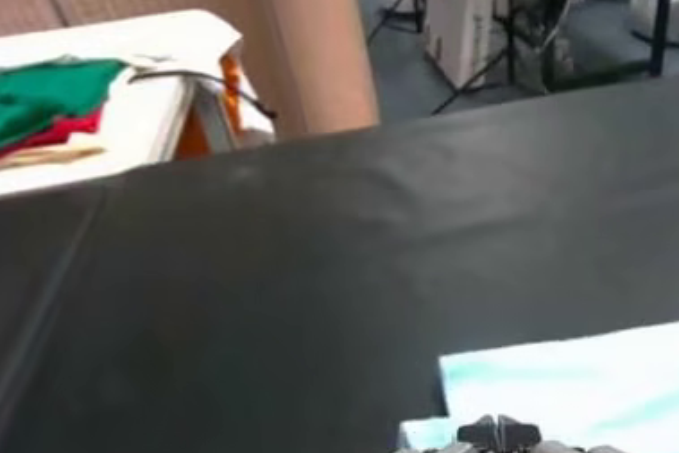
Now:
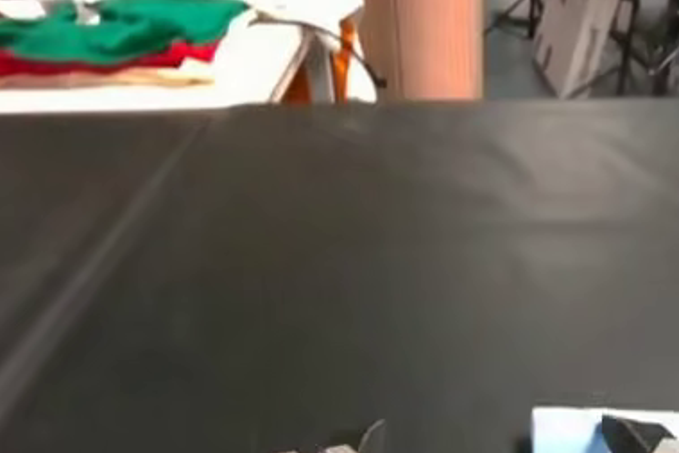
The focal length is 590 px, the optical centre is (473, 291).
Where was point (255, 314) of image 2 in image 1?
[184, 365]
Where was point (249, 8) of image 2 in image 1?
[126, 66]
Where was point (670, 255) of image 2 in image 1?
[535, 245]
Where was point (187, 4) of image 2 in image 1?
[62, 73]
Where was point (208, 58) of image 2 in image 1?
[94, 128]
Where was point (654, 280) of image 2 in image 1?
[523, 270]
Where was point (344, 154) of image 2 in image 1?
[242, 202]
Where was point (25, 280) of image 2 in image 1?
out of view
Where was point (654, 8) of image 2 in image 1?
out of view
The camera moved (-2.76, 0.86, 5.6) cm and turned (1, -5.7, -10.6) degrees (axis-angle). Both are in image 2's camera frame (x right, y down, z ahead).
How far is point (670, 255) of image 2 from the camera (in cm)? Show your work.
Match in image 1: (535, 245)
Lens distortion: small
With the camera's turn undone = (535, 245) rotated by (-1, 5.7, 10.6) degrees = (601, 272)
Shift in x = 601 − 670 = -69 px
Pixels from centre = 601 − 473 = 128 px
Depth = (focal length × move right − pixels from centre × move ahead) / shift = (590 × (-2.76) − 128 × 5.6) / (-69) = (-1628.4 − 716.8) / (-69) = -2345.2 / (-69) = 34.0 cm
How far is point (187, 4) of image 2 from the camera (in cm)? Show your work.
Match in image 1: (62, 73)
Lens distortion: small
With the camera's turn undone = (62, 73) rotated by (-1, 5.7, 10.6) degrees = (188, 35)
Shift in y = 35 − 4 = 31 px
Pixels from centre = 35 − 291 = -256 px
Depth = (focal length × move down − pixels from centre × move ahead) / shift = (590 × 0.86 − (-256) × 5.6) / 31 = (507.4 − (-1433.6)) / 31 = 1941 / 31 = 62.6 cm
